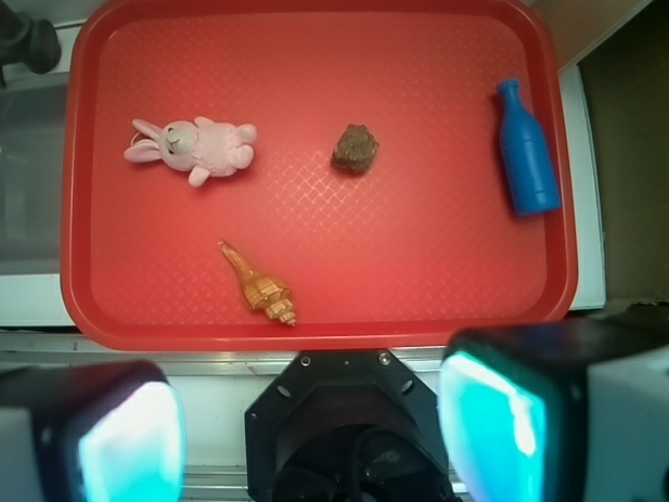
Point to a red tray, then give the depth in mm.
(x=322, y=327), 277 mm
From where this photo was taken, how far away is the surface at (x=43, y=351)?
about 267 mm
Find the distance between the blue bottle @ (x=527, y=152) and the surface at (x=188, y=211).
about 271 mm
